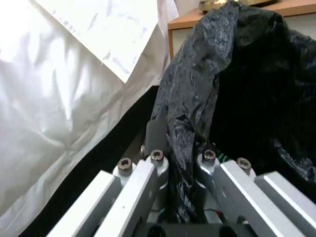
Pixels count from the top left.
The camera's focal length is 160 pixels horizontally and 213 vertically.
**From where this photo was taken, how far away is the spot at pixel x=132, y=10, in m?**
0.235 meters

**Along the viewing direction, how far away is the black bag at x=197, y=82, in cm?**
11.8 centimeters

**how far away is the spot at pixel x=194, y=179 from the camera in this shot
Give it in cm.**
10.5 centimeters

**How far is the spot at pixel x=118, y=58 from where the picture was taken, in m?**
0.251 meters

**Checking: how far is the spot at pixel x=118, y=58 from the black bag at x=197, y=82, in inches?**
6.6 inches

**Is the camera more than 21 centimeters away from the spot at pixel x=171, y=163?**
no

